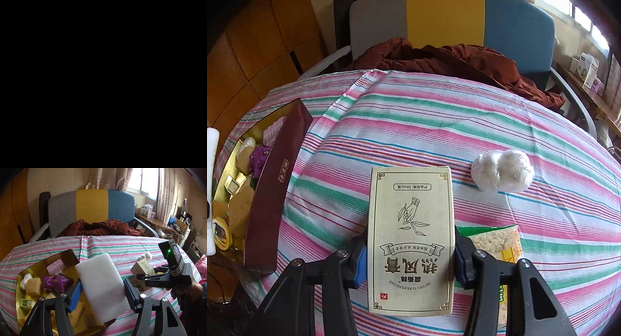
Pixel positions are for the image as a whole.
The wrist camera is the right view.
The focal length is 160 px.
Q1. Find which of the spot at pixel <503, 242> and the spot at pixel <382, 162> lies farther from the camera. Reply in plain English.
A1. Of the pair the spot at pixel <503, 242> and the spot at pixel <382, 162>, the one farther out is the spot at pixel <382, 162>.

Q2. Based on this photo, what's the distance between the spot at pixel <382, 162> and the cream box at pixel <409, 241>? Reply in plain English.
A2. distance from the spot at pixel <382, 162> to the cream box at pixel <409, 241> is roughly 11.4 cm

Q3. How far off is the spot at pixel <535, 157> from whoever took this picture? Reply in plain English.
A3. In this image, the depth of the spot at pixel <535, 157> is roughly 17.3 cm.

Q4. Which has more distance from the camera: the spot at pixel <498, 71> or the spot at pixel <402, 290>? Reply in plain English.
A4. Of the spot at pixel <402, 290> and the spot at pixel <498, 71>, the more remote from the camera is the spot at pixel <498, 71>.

